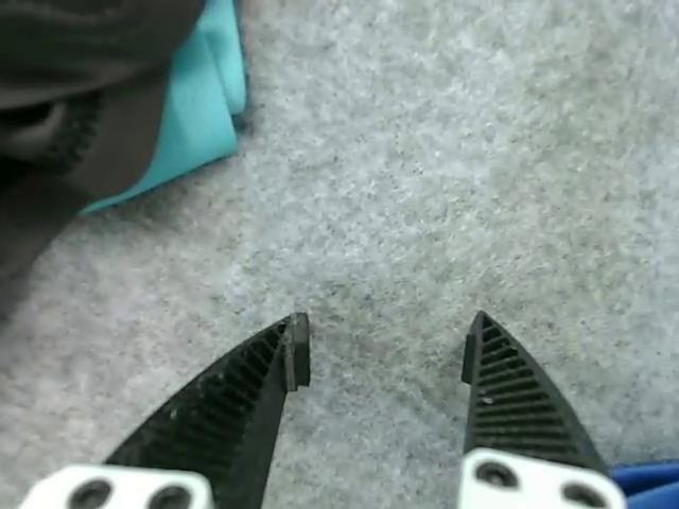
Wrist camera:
<question>Tell me how far it is between the teal shirt at (196, 117) and point (58, 323). (in cm)</question>
<answer>Approximately 6.6 centimetres.</answer>
<question>what depth is point (250, 367) at
(in cm)</question>
<answer>Approximately 10.3 centimetres.</answer>
<question>between point (582, 117) and the teal shirt at (196, 117) which is further from camera</question>
<answer>Point (582, 117).</answer>
<question>the depth at point (526, 154) (cm)?</question>
<answer>Approximately 12.8 centimetres.</answer>
<question>Depth reading at point (58, 323) (cm)?</question>
<answer>Approximately 12.5 centimetres.</answer>
<question>closer to camera: point (605, 418) or point (348, 59)?</question>
<answer>Point (348, 59).</answer>
<question>Depth to point (366, 450), please. (in cm)</question>
<answer>Approximately 13.8 centimetres.</answer>
<question>Point (582, 117) from point (366, 450), distance (cm)?</question>
<answer>Approximately 10.8 centimetres.</answer>
